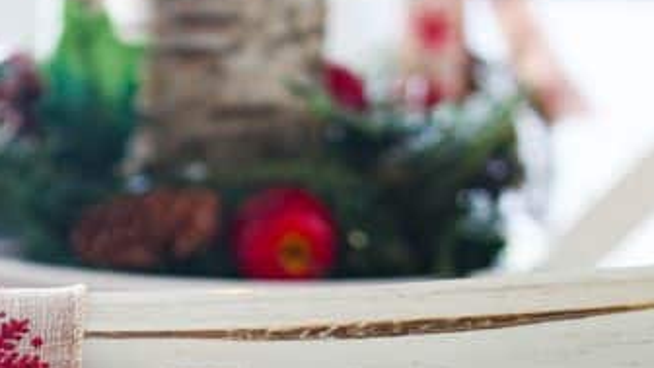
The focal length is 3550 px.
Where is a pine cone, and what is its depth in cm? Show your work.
Position in the image: (148, 228)
Edges: (72, 244), (220, 213)
Apparent span = √((220 - 72)² + (244 - 213)²) = 151 px
Real span ≈ 5.1 cm
Distance = focal length · real span / apparent span = 3550 · 5.1 / 151 = 119.9 cm
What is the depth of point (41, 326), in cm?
72.8
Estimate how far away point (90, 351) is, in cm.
73.0
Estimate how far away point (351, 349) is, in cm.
73.0
